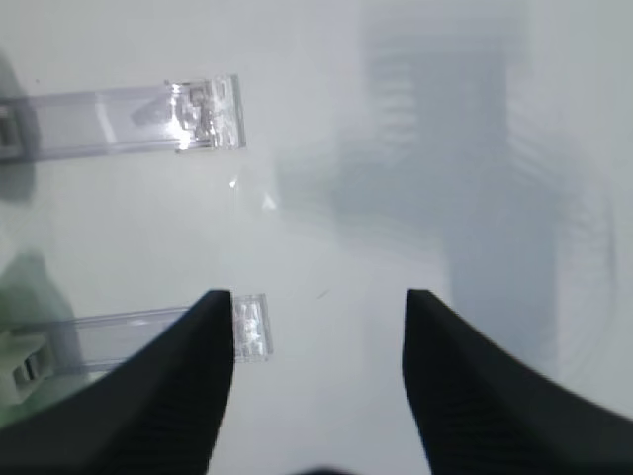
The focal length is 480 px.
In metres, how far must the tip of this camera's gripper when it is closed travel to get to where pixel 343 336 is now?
0.178

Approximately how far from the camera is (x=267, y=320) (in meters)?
0.289

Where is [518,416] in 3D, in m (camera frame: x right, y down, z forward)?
(0.027, 0.026, 0.066)

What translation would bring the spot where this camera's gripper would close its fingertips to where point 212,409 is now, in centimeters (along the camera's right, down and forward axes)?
(-2.2, 0.6, -1.7)

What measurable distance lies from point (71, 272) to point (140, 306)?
0.043m

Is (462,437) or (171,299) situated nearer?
(462,437)

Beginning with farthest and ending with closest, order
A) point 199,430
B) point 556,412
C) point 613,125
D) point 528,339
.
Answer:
point 528,339 → point 613,125 → point 199,430 → point 556,412

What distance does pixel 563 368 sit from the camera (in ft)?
0.985

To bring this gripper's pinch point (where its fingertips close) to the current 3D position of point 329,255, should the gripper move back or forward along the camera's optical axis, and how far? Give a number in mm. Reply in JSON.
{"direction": "forward", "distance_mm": 163}

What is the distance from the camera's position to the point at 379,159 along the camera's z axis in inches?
10.65

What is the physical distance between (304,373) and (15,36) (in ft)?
0.801

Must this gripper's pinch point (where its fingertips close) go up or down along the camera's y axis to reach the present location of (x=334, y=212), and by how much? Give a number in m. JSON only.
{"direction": "up", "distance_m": 0.039}

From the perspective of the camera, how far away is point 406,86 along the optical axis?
262 mm

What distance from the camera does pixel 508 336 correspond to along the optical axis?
11.62 inches

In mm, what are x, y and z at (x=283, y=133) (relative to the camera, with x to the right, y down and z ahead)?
(-20, -49, 266)

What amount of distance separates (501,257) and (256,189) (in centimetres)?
14.8

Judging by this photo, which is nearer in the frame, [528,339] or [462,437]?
[462,437]

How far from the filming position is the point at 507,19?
256 mm

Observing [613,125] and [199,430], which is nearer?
[199,430]

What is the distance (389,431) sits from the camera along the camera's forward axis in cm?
30.6

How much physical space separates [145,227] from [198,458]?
0.664ft

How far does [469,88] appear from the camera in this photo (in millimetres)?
263

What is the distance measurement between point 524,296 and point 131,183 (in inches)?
9.35

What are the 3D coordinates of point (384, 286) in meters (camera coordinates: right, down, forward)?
(0.039, 0.038, 0.287)

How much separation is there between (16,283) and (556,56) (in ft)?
1.073

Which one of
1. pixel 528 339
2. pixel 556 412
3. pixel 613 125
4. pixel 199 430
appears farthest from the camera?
pixel 528 339

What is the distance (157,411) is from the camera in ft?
0.228
